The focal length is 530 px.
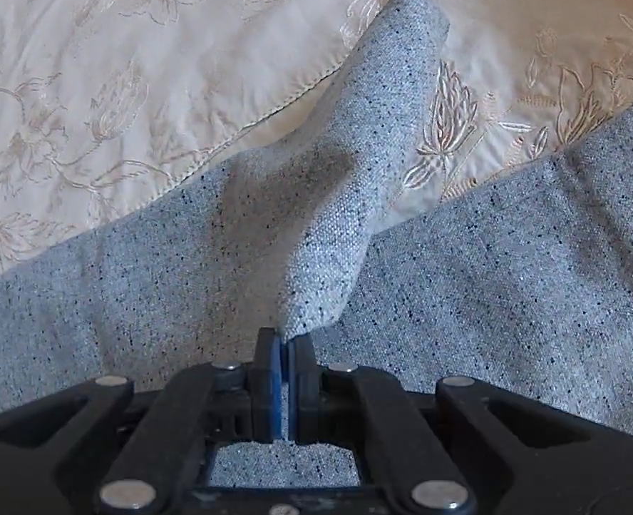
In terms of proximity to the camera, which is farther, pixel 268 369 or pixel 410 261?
pixel 410 261

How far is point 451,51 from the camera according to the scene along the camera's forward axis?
28.1 cm

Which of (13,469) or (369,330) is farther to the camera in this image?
(369,330)

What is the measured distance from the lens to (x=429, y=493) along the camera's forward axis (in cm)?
5.9

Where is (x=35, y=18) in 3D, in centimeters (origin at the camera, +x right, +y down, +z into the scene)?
(-26.3, -22.3, 41.4)

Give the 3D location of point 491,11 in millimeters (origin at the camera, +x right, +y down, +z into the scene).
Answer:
(104, -142, 276)

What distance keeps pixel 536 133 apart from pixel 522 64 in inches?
1.69

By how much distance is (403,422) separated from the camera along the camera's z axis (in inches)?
3.13

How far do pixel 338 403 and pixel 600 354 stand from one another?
0.17 m

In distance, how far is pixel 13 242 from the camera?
1.106ft

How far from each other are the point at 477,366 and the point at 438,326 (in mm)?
27

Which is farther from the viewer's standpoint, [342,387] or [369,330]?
[369,330]

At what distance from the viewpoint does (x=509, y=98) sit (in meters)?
0.27

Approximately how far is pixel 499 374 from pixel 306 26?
24.0cm

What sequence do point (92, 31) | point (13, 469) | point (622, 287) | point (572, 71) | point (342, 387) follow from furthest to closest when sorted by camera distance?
point (92, 31) → point (572, 71) → point (622, 287) → point (342, 387) → point (13, 469)

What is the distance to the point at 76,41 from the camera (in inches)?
15.23

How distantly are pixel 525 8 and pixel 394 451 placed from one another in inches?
11.04

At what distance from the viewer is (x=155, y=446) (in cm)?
6.8

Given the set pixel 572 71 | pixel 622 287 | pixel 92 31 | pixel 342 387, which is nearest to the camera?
pixel 342 387

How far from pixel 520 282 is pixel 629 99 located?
112 millimetres

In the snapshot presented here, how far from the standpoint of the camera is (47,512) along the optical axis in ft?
0.17

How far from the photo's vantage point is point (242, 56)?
0.33m

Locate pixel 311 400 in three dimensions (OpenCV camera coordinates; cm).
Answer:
(-0.1, 2.8, 10.1)
